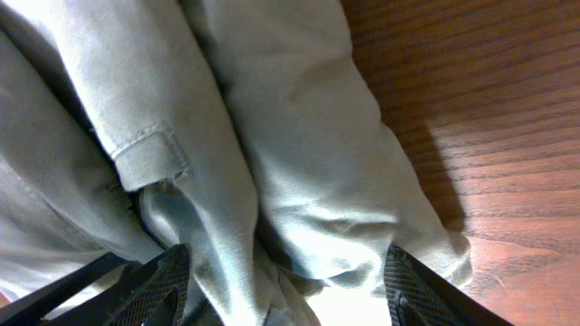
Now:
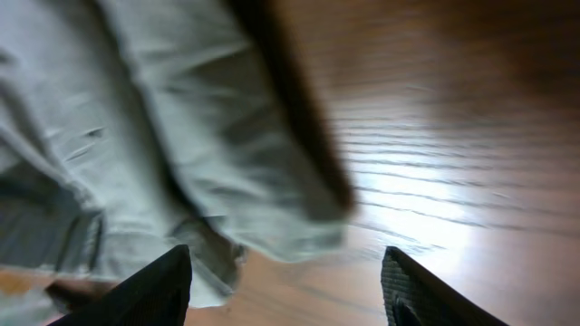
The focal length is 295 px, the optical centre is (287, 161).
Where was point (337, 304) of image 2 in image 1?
out of view
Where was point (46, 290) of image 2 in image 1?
out of view
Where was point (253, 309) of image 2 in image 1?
out of view
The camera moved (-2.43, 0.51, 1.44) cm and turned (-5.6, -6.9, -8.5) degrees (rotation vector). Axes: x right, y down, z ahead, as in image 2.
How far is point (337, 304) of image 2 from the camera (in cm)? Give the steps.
In image 1: out of view, so can't triangulate
Depth by eye ≈ 19.2 cm
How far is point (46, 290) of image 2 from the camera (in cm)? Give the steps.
In image 1: out of view, so can't triangulate
Depth by eye ≈ 53.9 cm
